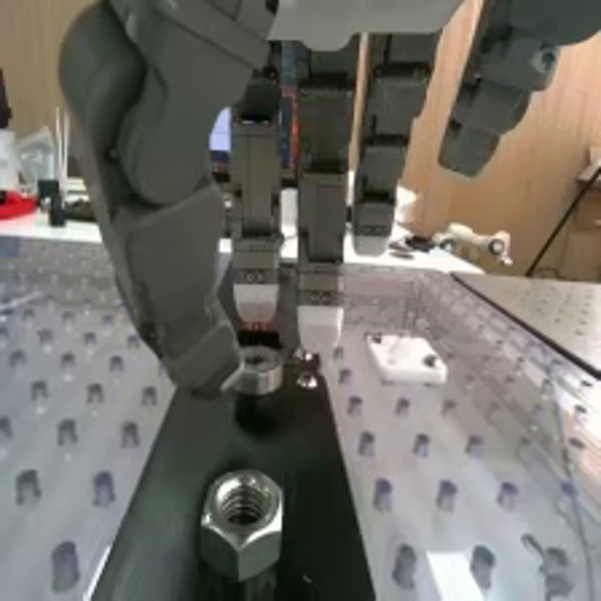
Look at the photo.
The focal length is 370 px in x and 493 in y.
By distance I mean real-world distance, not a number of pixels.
Input: Determine the distance from the spot at 28,430 to the spot at 427,572.
Output: 149 mm
Input: Work out how far the spot at 277,481 is from the camera's viewpoint.
Output: 121 mm
Input: how far the spot at 240,462 from the spot at 438,261
Output: 778 mm
Input: The spot at 427,572 and the spot at 438,261: which one is nearer to the camera?
Output: The spot at 427,572
Input: How much distance separates the camera from the spot at 363,578?
Output: 96 mm
Input: Estimate the distance that separates the spot at 363,578 and the spot at 444,470.
Output: 62 mm
Input: Estimate the camera's range to the spot at 28,430.
Output: 142 mm
Input: More than 70 mm between the camera and the spot at 444,470? (Y/N)
Output: Y
